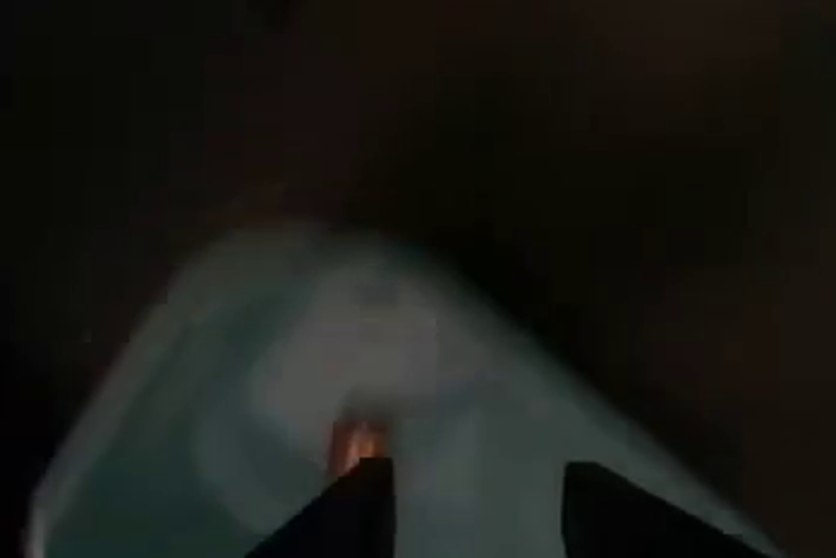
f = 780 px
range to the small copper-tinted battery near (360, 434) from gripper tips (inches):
4.1
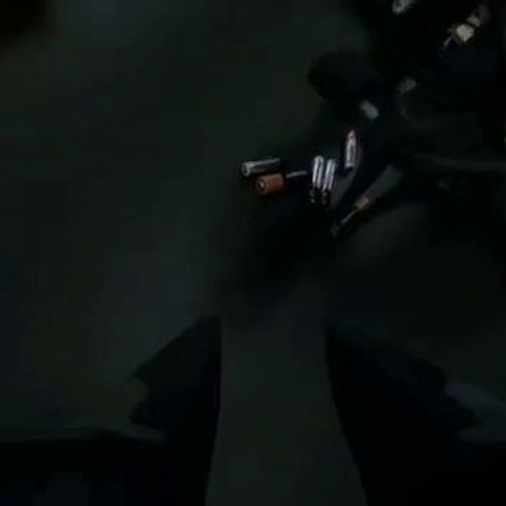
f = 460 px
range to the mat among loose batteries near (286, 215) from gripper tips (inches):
10.4
